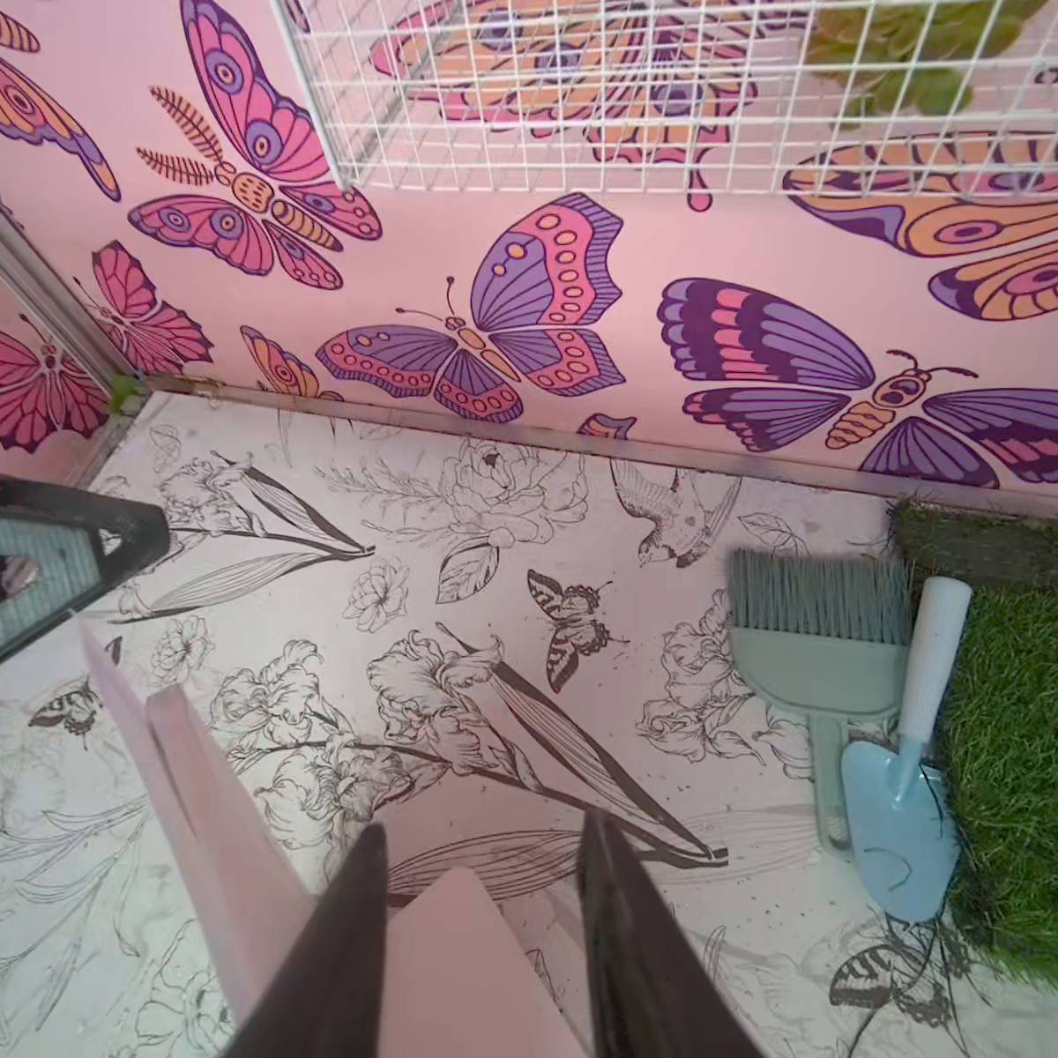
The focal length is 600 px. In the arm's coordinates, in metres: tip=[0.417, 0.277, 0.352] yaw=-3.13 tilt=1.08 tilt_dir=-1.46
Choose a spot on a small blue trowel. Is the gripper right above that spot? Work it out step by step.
Small blue trowel: at (902, 823)
Going straight down, the gripper lands at: (584, 937)
Offset right in the picture ≈ 0.198 m
Offset up in the picture ≈ 0.054 m
Picture right, in the arm's axes = (cos(yaw), sin(yaw)) = (cos(-3.13), sin(-3.13)) = (-1.000, -0.012)
Picture up, in the arm's axes = (-sin(yaw), cos(yaw)) = (0.012, -1.000)
Move = offset right * picture right + offset up * picture up = 0.198 * (-1.000, -0.012) + 0.054 * (0.012, -1.000) = (-0.197, -0.056) m
Target = tip + move = (0.417, 0.277) + (-0.197, -0.056) = (0.220, 0.221) m
Distance to move = sqrt((-0.197)^2 + (-0.056)^2) = 0.205 m
Lined up (within 0.02 m)? 0.205 >= 0.02, so no
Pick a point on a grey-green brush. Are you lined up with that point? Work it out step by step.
Grey-green brush: at (818, 659)
Going straight down, the gripper lands at: (584, 937)
Offset right in the picture ≈ 0.177 m
Offset up in the picture ≈ 0.152 m
Picture right, in the arm's axes = (cos(yaw), sin(yaw)) = (cos(-3.13), sin(-3.13)) = (-1.000, -0.012)
Picture up, in the arm's axes = (-sin(yaw), cos(yaw)) = (0.012, -1.000)
Move = offset right * picture right + offset up * picture up = 0.177 * (-1.000, -0.012) + 0.152 * (0.012, -1.000) = (-0.175, -0.154) m
Target = tip + move = (0.417, 0.277) + (-0.175, -0.154) = (0.242, 0.123) m
Distance to move = sqrt((-0.175)^2 + (-0.154)^2) = 0.233 m
Lined up (within 0.02 m)? 0.233 >= 0.02, so no
